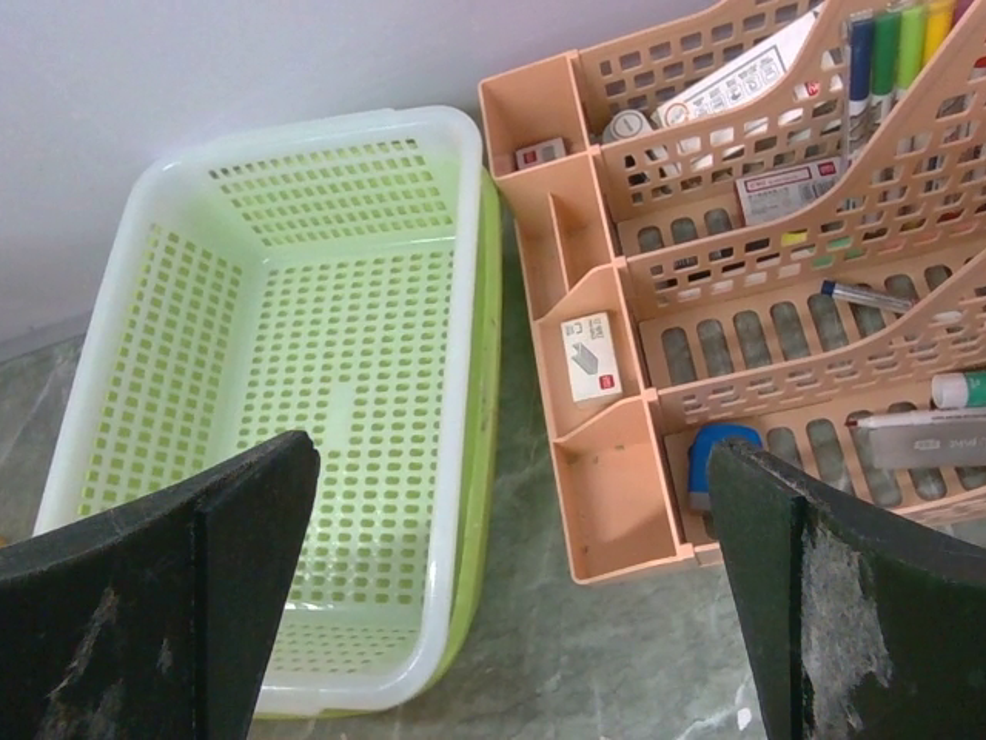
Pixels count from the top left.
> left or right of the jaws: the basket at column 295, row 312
Left.
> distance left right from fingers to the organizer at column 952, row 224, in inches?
Right 9.9 in.
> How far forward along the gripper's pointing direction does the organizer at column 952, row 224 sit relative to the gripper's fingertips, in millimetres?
238 mm.
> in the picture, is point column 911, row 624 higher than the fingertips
No.
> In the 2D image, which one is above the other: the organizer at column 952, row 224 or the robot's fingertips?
The organizer at column 952, row 224.
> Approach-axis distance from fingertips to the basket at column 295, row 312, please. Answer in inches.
11.4 in.
